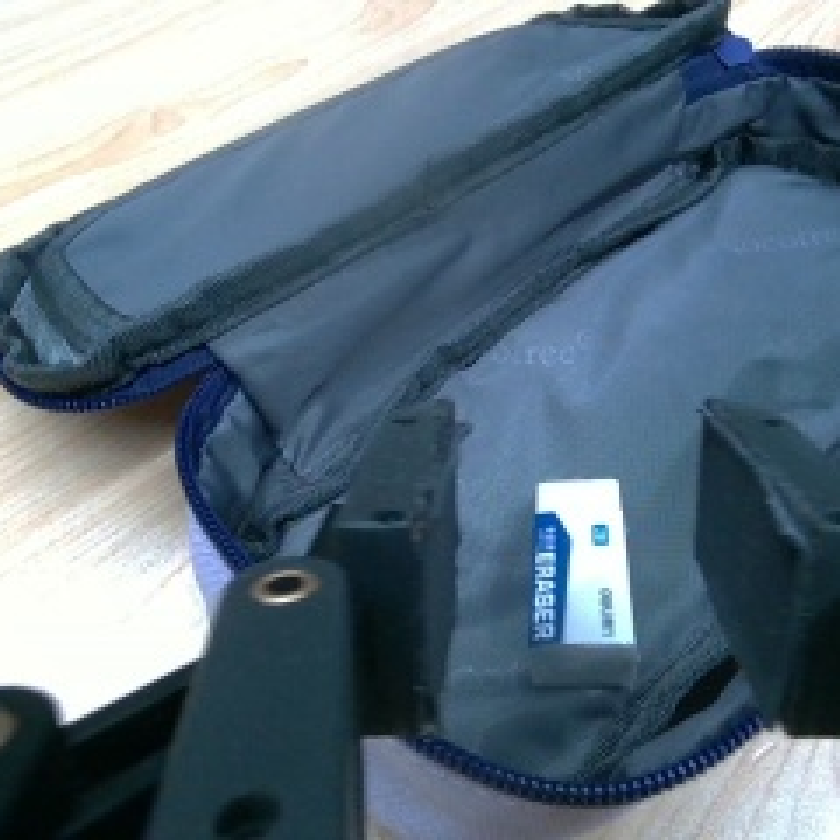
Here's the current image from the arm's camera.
Which wording, closer to or farther from, turns 'the grey pouch at (621, 218) is ___ the lens than the small white eraser at (582, 642)' into an incorrect statement? closer to
Would you be wrong to say the grey pouch at (621, 218) is in neither the centre nor the left of the picture? no
If pixel size alone were used to judge real size, would that method underestimate or overestimate the small white eraser at (582, 642) relative to the grey pouch at (621, 218)? overestimate
